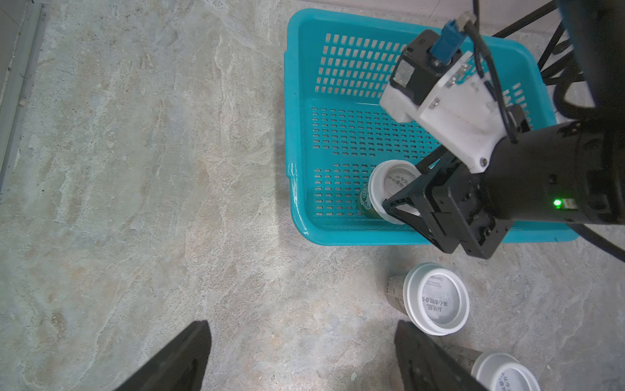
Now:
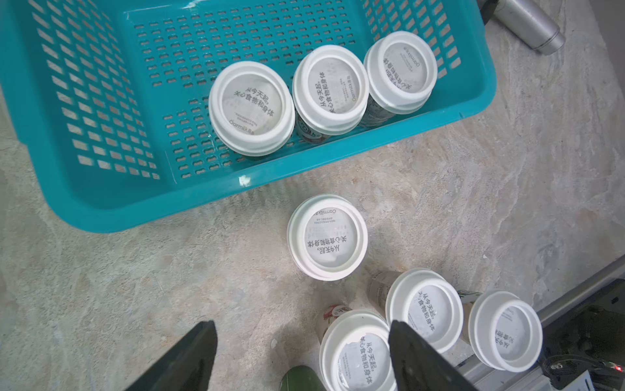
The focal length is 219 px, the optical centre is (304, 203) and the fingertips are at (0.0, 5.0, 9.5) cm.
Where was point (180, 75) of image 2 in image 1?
[332, 145]
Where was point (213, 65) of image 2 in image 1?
[355, 144]
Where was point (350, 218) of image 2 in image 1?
[455, 289]
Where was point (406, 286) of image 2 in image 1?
[492, 362]
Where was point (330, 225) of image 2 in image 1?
[436, 289]
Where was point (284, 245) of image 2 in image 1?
[378, 292]
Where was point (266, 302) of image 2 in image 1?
[354, 336]
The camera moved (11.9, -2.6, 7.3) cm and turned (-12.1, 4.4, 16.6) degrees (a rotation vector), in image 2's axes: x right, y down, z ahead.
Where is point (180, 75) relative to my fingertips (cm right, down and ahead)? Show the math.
In image 1: (332, 145)
Lens distortion: small
With the camera's turn undone = (332, 145) rotated by (12.1, -4.4, -16.6) degrees = (291, 89)
Parallax in x = 291 - 180 = 111 px
Pixels from centre = 291 - 304 = -13 px
Depth = (focal length * move right - pixels from centre * move ahead) / parallax = (219 * 11.9 - (-13) * 7.3) / 111 = (2606.1 - (-94.9)) / 111 = 2701 / 111 = 24.3 cm
Right of the camera ≈ -13.7 cm
Down from the camera ≈ -13.3 cm
From the fingertips = (right, down, depth) - fingertips = (-13.7, -13.3, 24.3) - (0.0, 5.0, 9.5) = (-13.7, -18.3, 14.8) cm
Would closing now pinch that exact spot? no
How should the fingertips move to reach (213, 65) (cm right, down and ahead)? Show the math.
In image 1: (355, 144)
Lens distortion: small
With the camera's turn undone = (355, 144) rotated by (12.1, -4.4, -16.6) degrees = (314, 81)
Parallax in x = 314 - 213 = 101 px
Pixels from centre = 314 - 304 = 10 px
Depth = (focal length * move right - pixels from centre * move ahead) / parallax = (219 * 11.9 - 10 * 7.3) / 101 = (2606.1 - 73) / 101 = 2533.1 / 101 = 25.1 cm
Right of the camera ≈ -10.4 cm
Down from the camera ≈ -14.9 cm
From the fingertips = (right, down, depth) - fingertips = (-10.4, -14.9, 25.1) - (0.0, 5.0, 9.5) = (-10.4, -19.9, 15.6) cm
Would closing now pinch that exact spot? no
